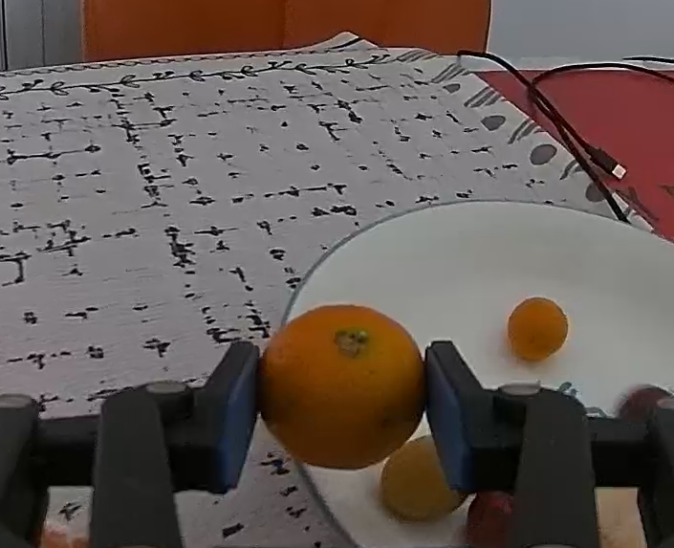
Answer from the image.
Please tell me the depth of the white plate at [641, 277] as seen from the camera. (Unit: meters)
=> Approximately 0.281 meters.
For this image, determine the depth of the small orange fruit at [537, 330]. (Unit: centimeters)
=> It's 25.4 centimeters away.
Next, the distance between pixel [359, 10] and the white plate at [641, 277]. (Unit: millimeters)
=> That's roughly 573 millimeters.
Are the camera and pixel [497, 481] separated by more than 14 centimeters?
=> no
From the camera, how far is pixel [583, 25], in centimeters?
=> It's roughly 100.2 centimeters from the lens.
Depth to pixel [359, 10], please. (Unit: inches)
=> The camera is 29.9 inches from pixel [359, 10].
